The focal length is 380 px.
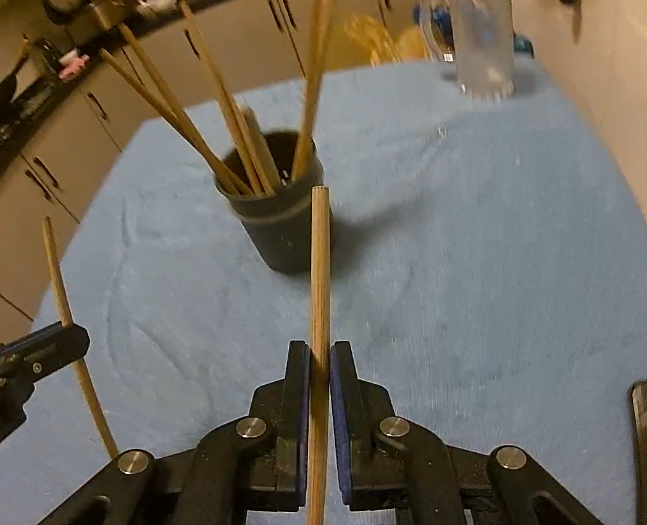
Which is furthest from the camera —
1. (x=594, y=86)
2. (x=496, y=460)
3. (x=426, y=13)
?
(x=426, y=13)

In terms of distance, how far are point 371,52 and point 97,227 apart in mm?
600

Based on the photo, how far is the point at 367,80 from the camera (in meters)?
0.51

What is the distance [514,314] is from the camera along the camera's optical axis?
0.26m

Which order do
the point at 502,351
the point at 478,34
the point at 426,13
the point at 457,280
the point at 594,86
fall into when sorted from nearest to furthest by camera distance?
the point at 502,351, the point at 457,280, the point at 478,34, the point at 594,86, the point at 426,13

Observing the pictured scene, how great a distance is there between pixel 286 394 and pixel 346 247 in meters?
0.25

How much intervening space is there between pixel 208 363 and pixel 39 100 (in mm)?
1423

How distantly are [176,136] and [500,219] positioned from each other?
492mm

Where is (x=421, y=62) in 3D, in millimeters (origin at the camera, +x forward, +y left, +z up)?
(509, -153, 307)

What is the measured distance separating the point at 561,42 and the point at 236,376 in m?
0.79

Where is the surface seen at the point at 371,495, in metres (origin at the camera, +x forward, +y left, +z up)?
(0.069, -0.010, -0.049)

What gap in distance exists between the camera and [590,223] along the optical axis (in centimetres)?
27.9

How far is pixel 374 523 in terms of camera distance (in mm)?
194

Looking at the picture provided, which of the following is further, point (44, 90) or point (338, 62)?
point (44, 90)

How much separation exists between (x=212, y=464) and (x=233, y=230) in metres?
0.33

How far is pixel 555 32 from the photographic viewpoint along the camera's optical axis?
1.802 feet

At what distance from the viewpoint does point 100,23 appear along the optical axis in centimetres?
113.6

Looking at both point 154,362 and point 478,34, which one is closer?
point 154,362

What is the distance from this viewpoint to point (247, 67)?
4.570 feet

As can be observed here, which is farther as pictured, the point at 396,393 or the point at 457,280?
the point at 457,280

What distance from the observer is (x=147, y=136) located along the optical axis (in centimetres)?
59.1

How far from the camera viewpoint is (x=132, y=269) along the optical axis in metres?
0.39

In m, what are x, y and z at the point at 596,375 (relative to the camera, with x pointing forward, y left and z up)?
(0.208, -0.192, -0.080)
